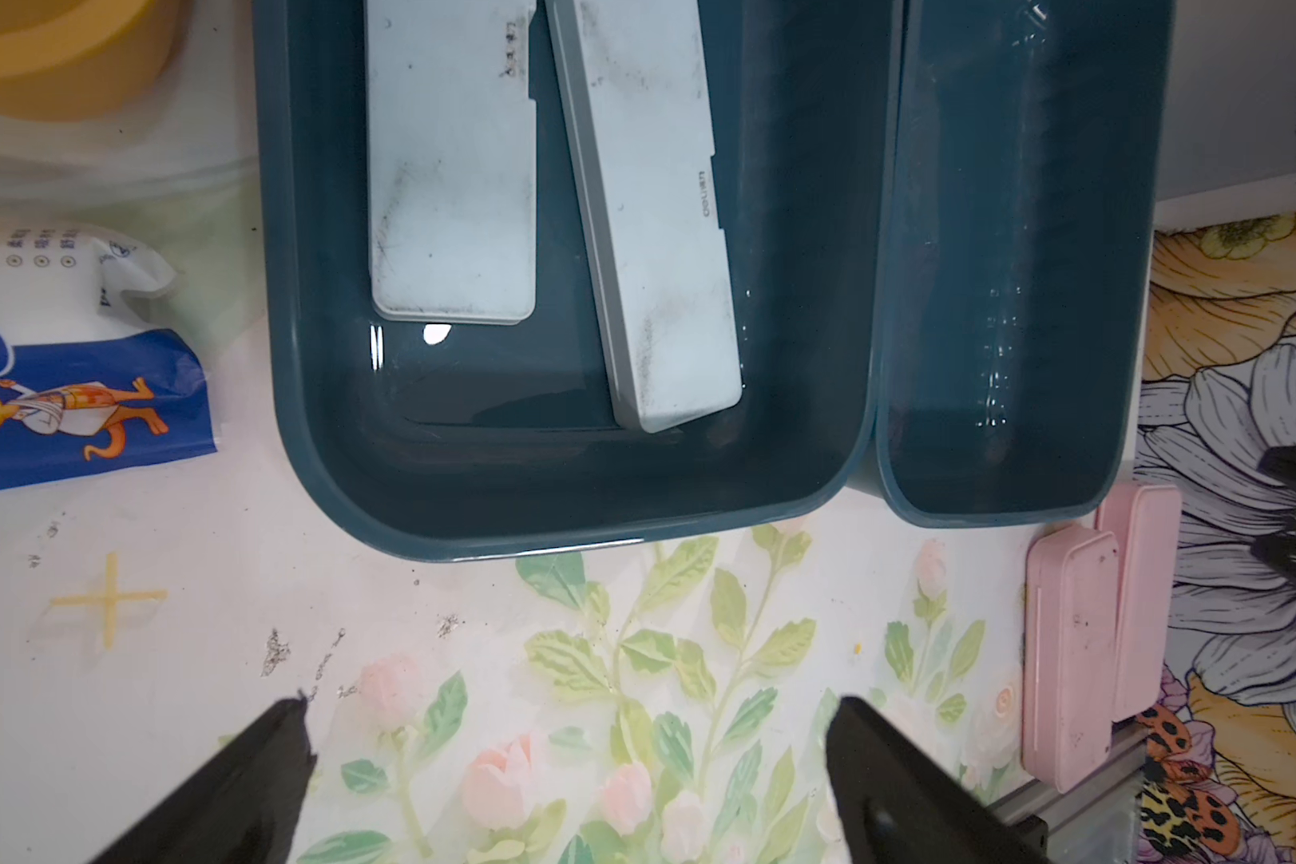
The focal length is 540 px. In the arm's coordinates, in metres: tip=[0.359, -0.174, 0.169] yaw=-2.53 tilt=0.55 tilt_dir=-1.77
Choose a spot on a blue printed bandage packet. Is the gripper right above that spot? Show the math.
Blue printed bandage packet: at (7, 379)
Going straight down, the gripper lands at: (469, 571)
Error right in the image: about -0.124 m
Error up in the image: about 0.056 m
Image right, in the arm's axes = (cos(yaw), sin(yaw)) = (cos(-2.53), sin(-2.53)) = (-0.819, -0.574)
Image up, in the arm's axes = (-sin(yaw), cos(yaw)) = (0.574, -0.819)
Move = error right * image right + error up * image up = -0.124 * (-0.819, -0.574) + 0.056 * (0.574, -0.819) = (0.134, 0.025) m
Target = tip + move = (0.359, -0.174) + (0.134, 0.025) = (0.493, -0.149) m
Distance to move = sqrt(0.134^2 + 0.025^2) = 0.136 m
Lined up (within 0.02 m)? 0.136 >= 0.02, so no
